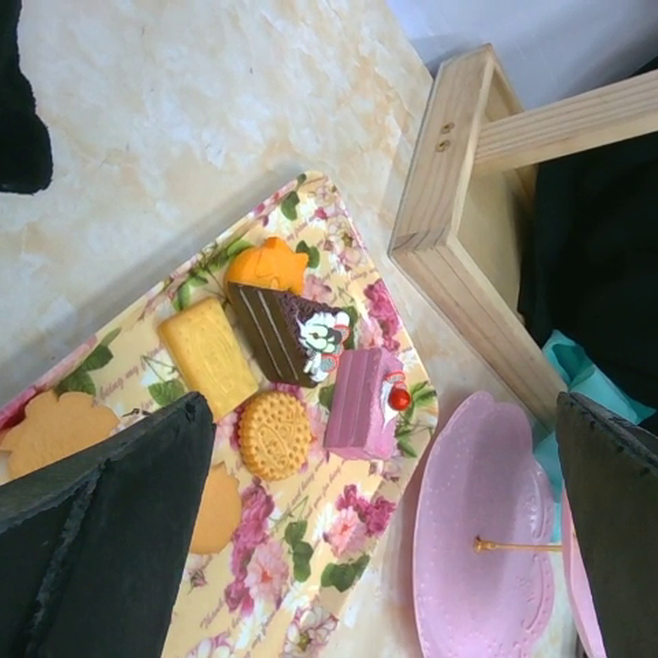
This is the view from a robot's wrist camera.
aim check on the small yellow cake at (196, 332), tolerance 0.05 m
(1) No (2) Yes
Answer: (1)
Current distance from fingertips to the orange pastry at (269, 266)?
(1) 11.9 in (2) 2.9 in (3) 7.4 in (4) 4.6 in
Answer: (3)
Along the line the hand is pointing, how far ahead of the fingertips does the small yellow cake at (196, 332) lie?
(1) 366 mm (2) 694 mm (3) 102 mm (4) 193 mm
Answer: (3)
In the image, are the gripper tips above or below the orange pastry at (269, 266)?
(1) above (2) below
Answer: (2)
